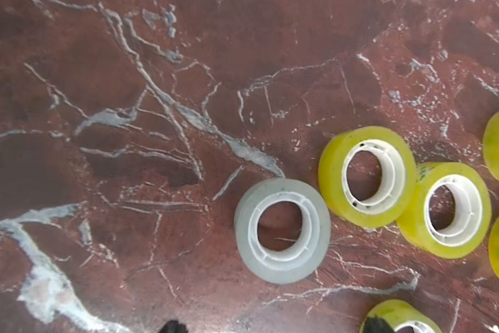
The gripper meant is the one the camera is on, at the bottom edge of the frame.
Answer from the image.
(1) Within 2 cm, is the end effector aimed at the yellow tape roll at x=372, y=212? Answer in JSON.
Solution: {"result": false}
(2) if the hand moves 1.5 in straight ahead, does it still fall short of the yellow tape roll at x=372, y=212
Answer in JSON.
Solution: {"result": true}
